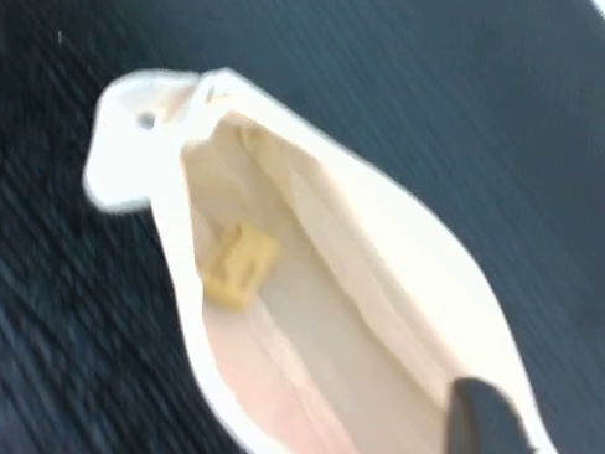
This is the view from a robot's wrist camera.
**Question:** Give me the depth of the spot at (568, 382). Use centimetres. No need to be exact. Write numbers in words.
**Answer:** twenty-nine centimetres

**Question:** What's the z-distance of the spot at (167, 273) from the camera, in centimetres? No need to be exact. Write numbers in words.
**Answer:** twenty-eight centimetres

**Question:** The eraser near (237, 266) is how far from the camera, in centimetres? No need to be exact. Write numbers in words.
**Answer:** twenty-seven centimetres

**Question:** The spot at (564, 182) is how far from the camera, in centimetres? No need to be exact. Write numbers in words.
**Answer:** thirty centimetres

